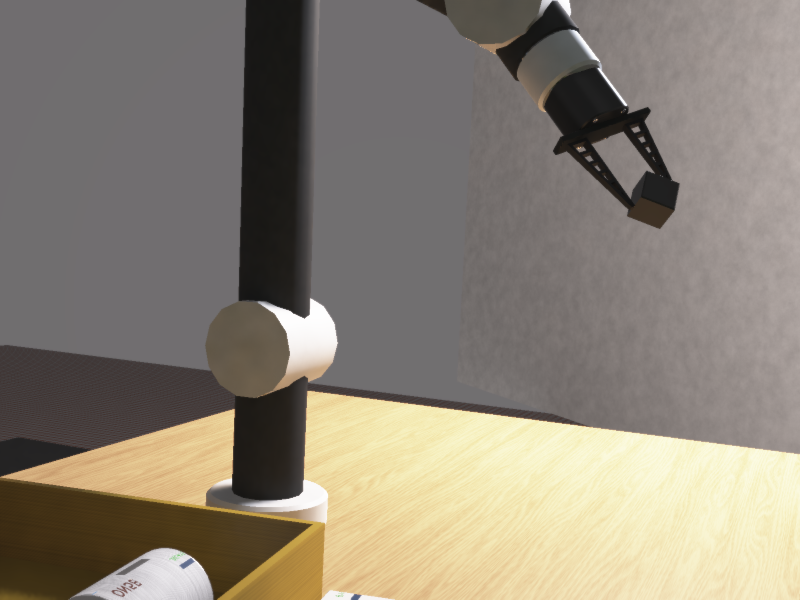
Question: Is the block at (654, 199) out past 2m from the camera?
Answer: nope

Question: Say whether the spot at pixel (788, 301) sits closer to the lens than the spot at pixel (214, 371) does.
Answer: nope

Question: how far away is the block at (654, 199) from the spot at pixel (214, 371)
Answer: 0.470m

Question: How far does the camera sit from the spot at pixel (642, 566)?
Answer: 0.997m

Question: The spot at pixel (508, 343) is how far from the camera?
Answer: 5.486m

Question: Who's farther from the camera here, the spot at pixel (258, 547) or the spot at pixel (255, 94)?
Answer: the spot at pixel (255, 94)

